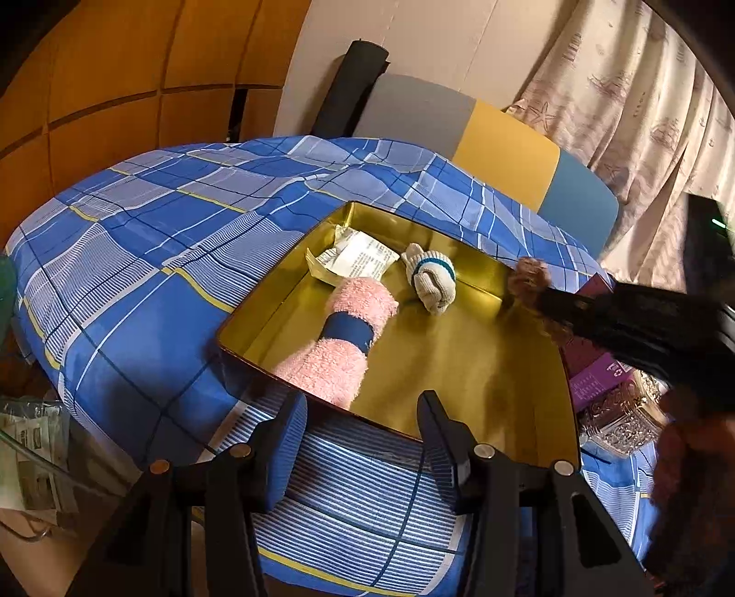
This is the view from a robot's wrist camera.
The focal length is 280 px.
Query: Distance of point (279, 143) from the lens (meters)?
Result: 0.624 meters, roughly.
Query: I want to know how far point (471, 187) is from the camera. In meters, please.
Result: Somewhere near 0.668 meters.
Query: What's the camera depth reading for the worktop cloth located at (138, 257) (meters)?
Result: It's roughly 0.237 meters from the lens.
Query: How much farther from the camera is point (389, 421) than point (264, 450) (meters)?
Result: Roughly 0.124 meters farther from the camera.
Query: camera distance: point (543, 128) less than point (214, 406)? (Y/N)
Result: N
